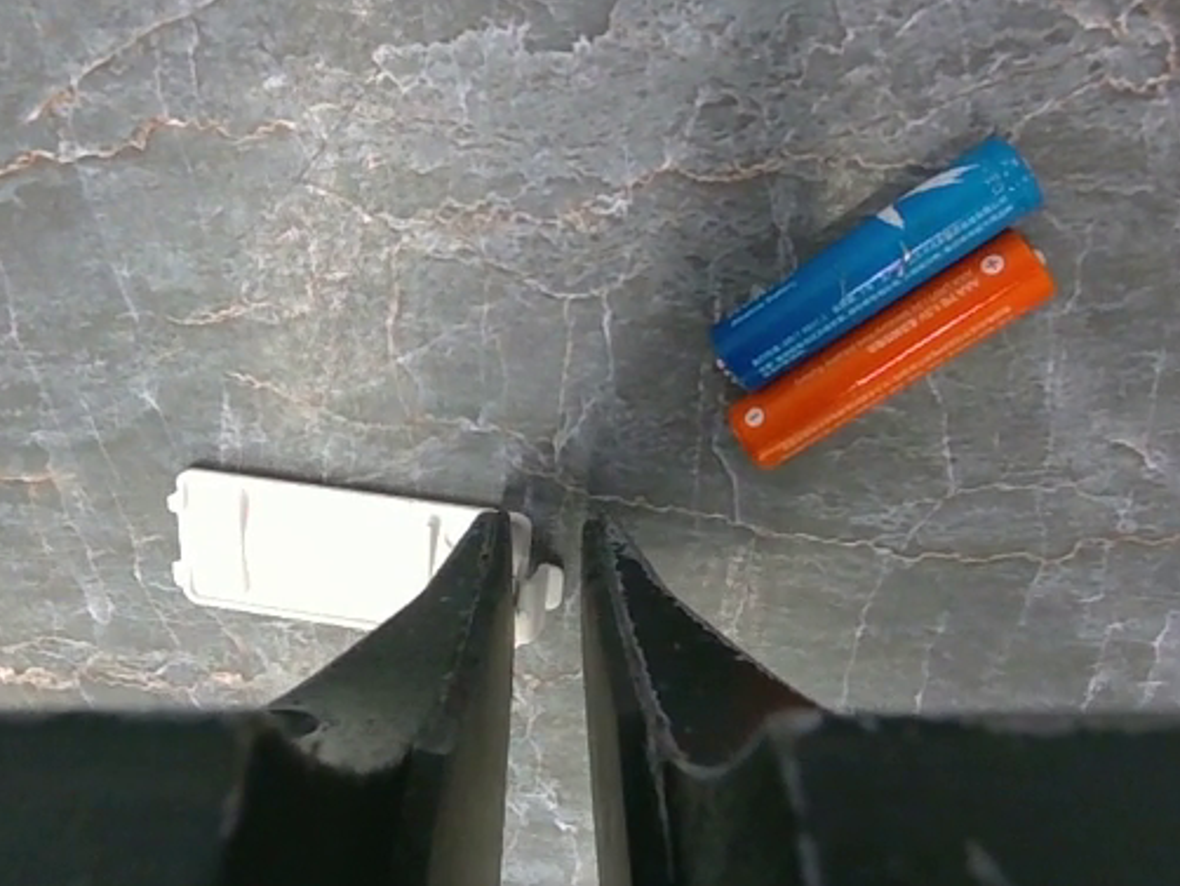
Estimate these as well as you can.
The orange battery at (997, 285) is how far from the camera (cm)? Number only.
12.2
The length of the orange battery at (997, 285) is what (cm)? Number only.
4.2
